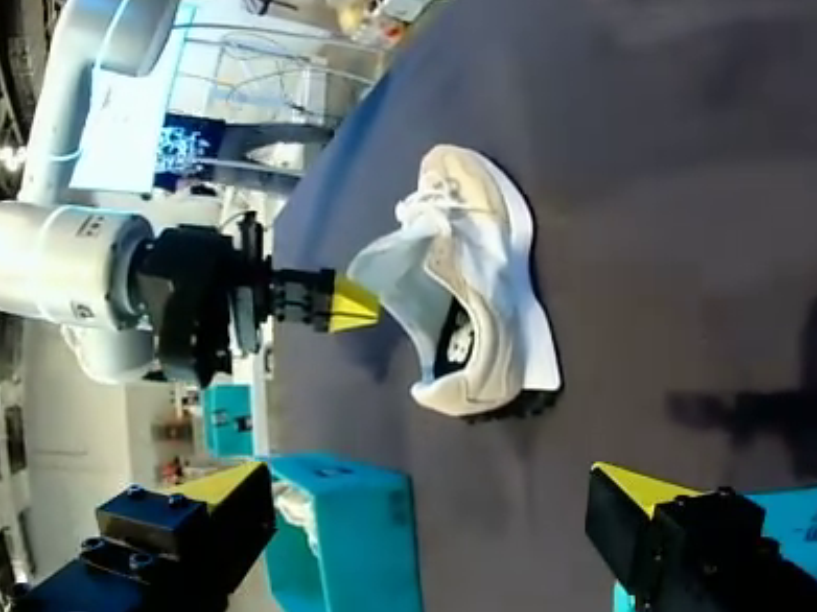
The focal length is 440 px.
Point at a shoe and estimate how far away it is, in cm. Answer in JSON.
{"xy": [450, 274], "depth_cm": 35.4}
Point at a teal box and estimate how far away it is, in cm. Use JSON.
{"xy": [347, 596], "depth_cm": 47.0}
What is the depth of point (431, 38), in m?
0.575
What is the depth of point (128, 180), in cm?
171.6
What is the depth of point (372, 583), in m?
0.495
